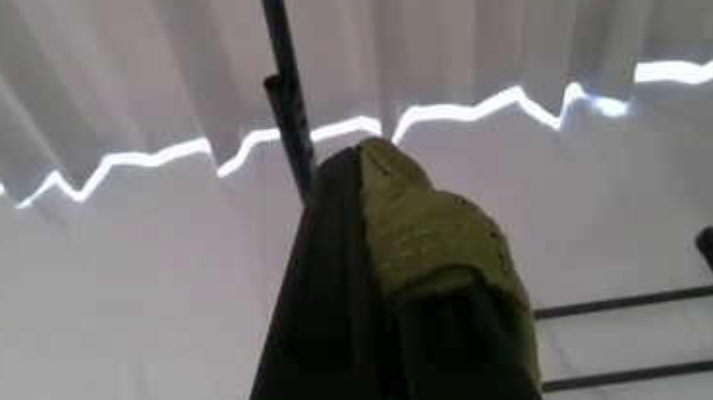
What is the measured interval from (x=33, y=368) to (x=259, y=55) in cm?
83.6

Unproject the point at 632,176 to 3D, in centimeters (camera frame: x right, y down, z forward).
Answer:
(60.5, -5.1, 142.1)

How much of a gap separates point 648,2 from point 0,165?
4.973ft

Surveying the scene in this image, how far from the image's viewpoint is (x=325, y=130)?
157.7 cm

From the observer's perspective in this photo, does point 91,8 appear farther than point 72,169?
No

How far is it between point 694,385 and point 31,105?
4.764ft

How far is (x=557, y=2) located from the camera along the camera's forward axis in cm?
134.2

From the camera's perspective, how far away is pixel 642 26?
137.8 centimetres

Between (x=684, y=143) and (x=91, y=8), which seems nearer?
(x=91, y=8)

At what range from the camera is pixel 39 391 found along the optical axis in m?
1.250

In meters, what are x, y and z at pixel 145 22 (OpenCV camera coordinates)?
(-0.439, -0.372, 1.273)

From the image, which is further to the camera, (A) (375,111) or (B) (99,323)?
(A) (375,111)

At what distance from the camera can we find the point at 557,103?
1.520m

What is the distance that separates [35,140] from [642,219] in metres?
1.378

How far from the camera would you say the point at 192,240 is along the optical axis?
144.3cm

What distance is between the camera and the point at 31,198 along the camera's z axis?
1.564 m

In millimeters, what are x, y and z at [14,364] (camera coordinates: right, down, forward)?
(-730, 352, 1291)

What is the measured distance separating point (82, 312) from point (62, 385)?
0.547ft

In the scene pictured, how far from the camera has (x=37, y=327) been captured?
134.0 cm

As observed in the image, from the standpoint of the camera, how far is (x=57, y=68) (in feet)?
4.493

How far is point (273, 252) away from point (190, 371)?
31.2cm
